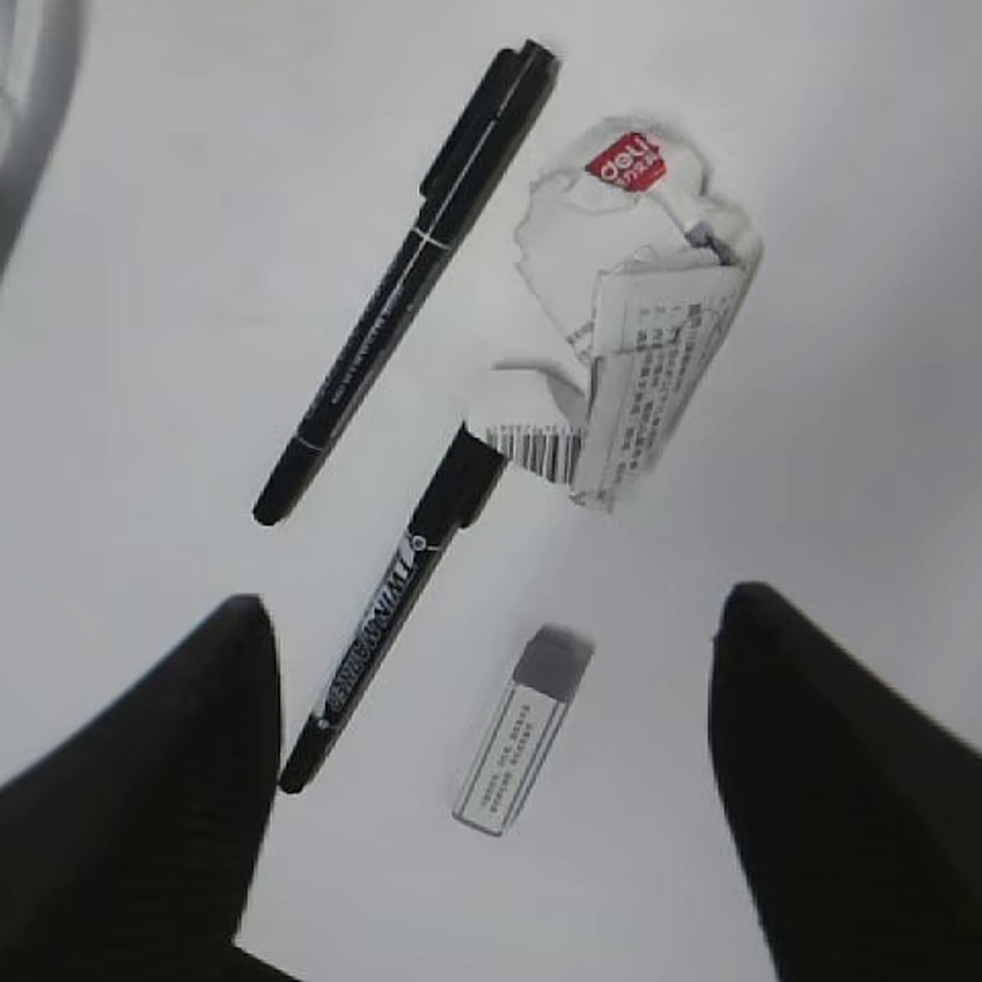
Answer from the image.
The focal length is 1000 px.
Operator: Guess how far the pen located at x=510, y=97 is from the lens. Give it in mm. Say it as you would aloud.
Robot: Two hundred twenty-eight millimetres
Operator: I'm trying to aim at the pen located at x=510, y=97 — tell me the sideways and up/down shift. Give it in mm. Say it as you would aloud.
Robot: Right six millimetres and up fifty-two millimetres
